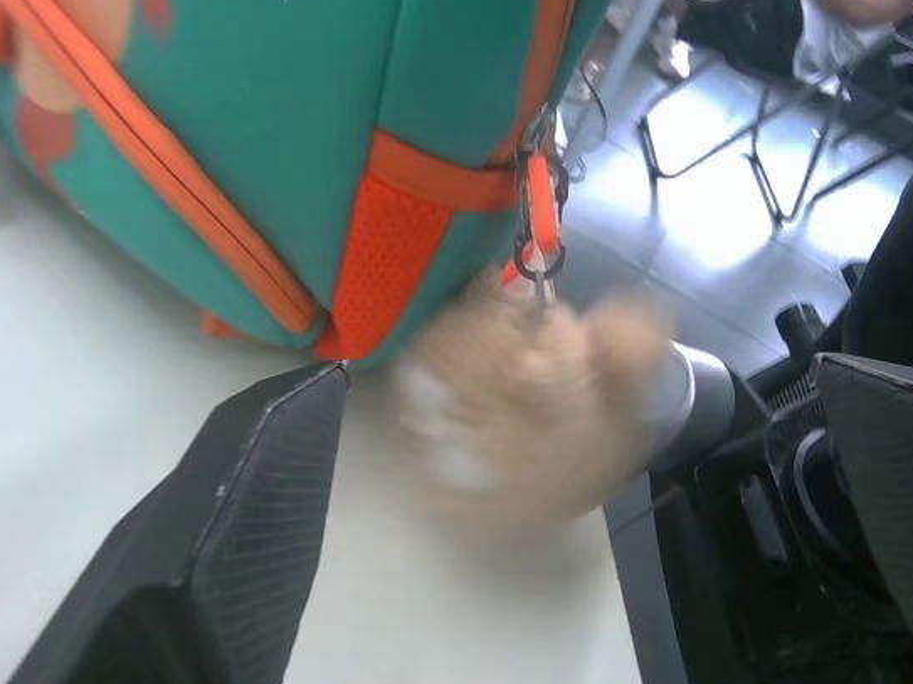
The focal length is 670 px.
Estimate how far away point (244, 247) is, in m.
0.187
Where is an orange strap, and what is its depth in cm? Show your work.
Position in the image: (125, 118)
Edge pixels: (121, 148), (157, 118)
Size in pixels = sqrt((157 - 121)^2 + (148 - 118)^2) = 47 px
Actual size: about 1.3 cm
Distance = focal length * actual size / size in pixels = 670 * 1.3 / 47 = 18.5 cm
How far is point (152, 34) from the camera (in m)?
0.163
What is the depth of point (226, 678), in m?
0.061
